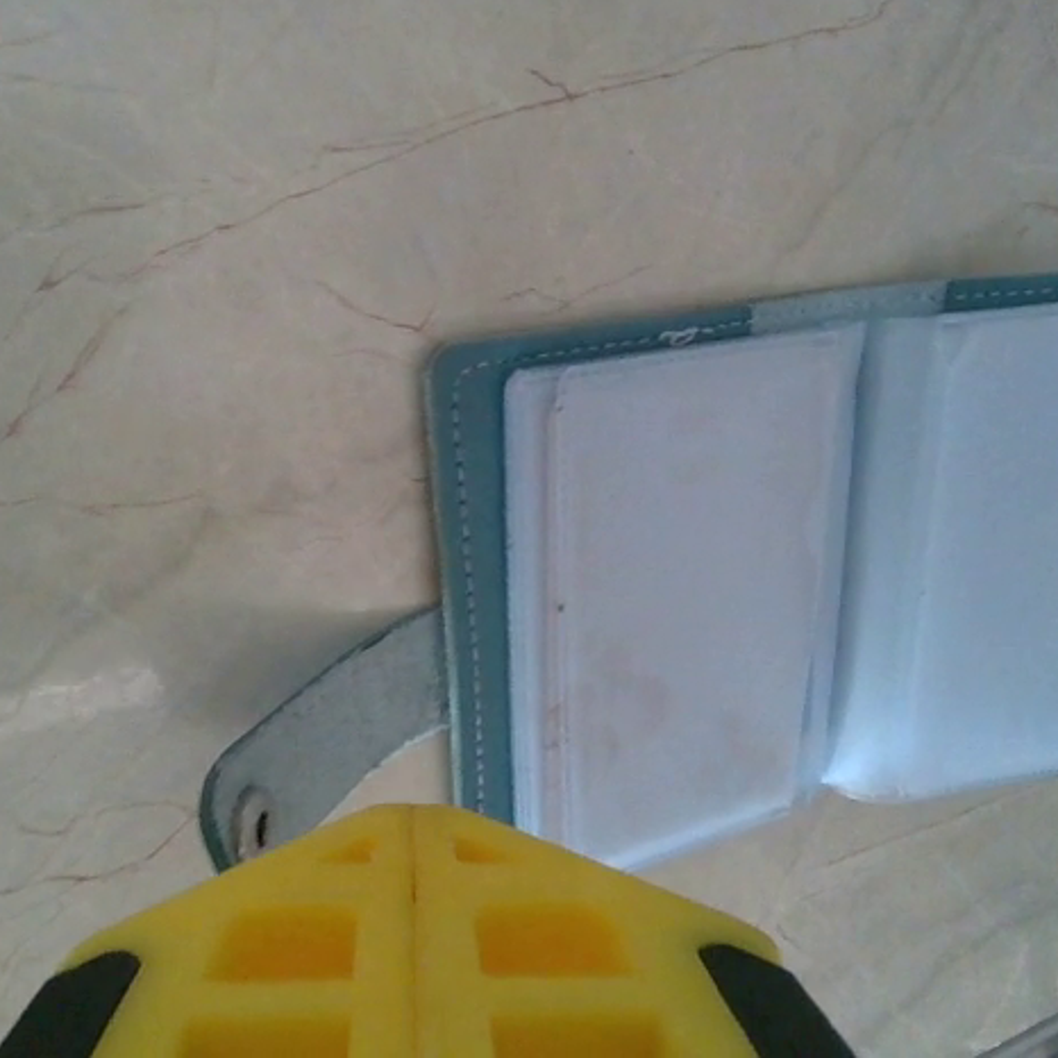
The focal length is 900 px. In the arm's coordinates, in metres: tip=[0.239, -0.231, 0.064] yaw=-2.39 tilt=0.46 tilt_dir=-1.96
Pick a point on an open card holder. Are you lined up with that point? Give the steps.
Open card holder: at (784, 582)
Where the gripper would land: (294, 692)
Offset right in the picture ≈ 0.088 m
Offset up in the picture ≈ 0.006 m
Picture right, in the arm's axes = (cos(yaw), sin(yaw)) = (cos(-2.39), sin(-2.39)) = (-0.731, -0.683)
Picture up, in the arm's axes = (-sin(yaw), cos(yaw)) = (0.683, -0.731)
Move = offset right × picture right + offset up × picture up = 0.088 × (-0.731, -0.683) + 0.006 × (0.683, -0.731) = (-0.060, -0.064) m
New position = tip + move = (0.239, -0.231) + (-0.060, -0.064) = (0.179, -0.295) m
Distance to move = √((-0.060)² + (-0.064)²) = 0.088 m
Lined up (within 0.02 m)? 0.088 ≥ 0.02, so no
